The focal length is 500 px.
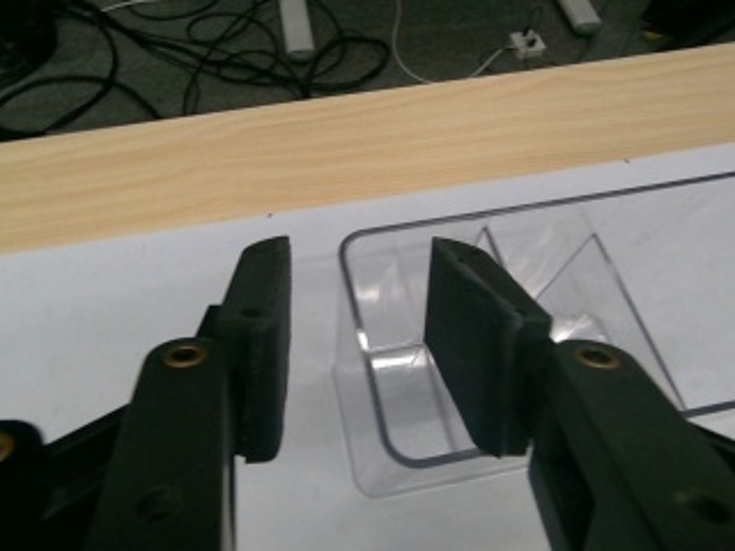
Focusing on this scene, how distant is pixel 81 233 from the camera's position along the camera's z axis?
263mm

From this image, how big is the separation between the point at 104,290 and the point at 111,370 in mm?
41

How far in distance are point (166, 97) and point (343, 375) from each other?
1181 millimetres

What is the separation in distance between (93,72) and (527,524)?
1387 millimetres

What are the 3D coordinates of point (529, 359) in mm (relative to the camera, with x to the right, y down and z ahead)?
(26, 13, 82)

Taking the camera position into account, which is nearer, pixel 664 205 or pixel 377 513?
pixel 664 205

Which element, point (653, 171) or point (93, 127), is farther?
point (93, 127)

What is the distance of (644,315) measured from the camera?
0.664ft

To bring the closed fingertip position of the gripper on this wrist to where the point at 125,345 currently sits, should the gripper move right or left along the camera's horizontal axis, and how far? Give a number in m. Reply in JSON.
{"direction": "left", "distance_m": 0.111}

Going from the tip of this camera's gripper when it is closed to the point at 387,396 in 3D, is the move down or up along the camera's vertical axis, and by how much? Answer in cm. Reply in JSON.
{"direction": "down", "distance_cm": 5.0}

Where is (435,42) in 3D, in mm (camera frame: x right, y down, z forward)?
(170, -596, 1289)

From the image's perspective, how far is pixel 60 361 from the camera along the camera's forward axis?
21.2 centimetres

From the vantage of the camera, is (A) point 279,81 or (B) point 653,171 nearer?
(B) point 653,171

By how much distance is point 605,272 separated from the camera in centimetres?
17.8

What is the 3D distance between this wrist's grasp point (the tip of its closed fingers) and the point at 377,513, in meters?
0.123

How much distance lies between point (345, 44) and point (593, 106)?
107.1cm

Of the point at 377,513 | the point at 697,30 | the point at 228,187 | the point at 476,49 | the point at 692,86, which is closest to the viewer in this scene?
the point at 377,513

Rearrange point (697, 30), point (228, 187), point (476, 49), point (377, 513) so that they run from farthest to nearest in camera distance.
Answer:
point (476, 49) → point (697, 30) → point (228, 187) → point (377, 513)

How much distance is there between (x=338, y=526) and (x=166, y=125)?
0.247 meters

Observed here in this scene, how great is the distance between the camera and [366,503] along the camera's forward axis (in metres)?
0.196

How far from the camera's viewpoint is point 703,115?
33.6cm

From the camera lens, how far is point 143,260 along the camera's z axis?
0.238 m

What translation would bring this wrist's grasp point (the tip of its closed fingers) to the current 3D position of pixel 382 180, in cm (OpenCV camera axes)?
(0.8, -5.8, 18.1)

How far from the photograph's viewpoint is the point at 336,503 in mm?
195

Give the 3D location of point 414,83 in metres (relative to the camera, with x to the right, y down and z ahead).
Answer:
(0.111, -0.464, 1.218)

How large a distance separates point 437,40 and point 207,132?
3.779 feet

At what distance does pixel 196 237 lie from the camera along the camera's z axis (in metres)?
0.246
